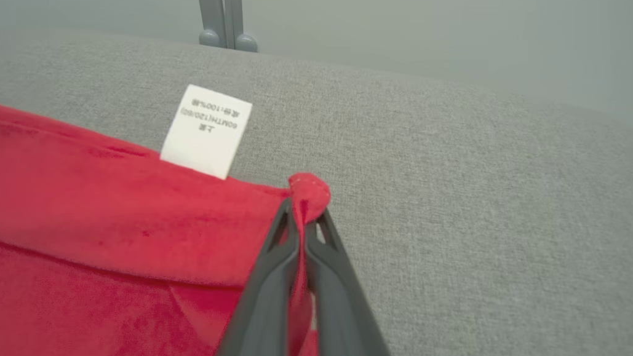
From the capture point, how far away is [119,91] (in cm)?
20.4

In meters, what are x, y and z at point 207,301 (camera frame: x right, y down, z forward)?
(-0.044, 0.050, 0.119)

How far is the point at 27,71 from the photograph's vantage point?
206mm

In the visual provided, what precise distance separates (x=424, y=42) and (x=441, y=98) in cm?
32.1

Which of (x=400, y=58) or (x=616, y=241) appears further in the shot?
(x=400, y=58)

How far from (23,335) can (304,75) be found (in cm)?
23.6

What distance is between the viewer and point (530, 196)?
0.650 feet

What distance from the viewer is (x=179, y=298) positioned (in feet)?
0.39

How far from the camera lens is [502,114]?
0.26 metres

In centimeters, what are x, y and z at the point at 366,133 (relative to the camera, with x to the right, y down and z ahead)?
(3.4, -3.1, 21.4)

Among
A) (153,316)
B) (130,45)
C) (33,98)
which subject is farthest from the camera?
(130,45)

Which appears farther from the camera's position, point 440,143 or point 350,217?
point 440,143

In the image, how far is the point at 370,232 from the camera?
0.16 metres

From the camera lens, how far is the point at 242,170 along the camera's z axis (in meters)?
0.17

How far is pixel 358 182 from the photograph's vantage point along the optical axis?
182 mm

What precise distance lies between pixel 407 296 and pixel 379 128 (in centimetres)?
11.8

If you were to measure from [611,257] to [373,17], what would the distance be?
0.46 meters
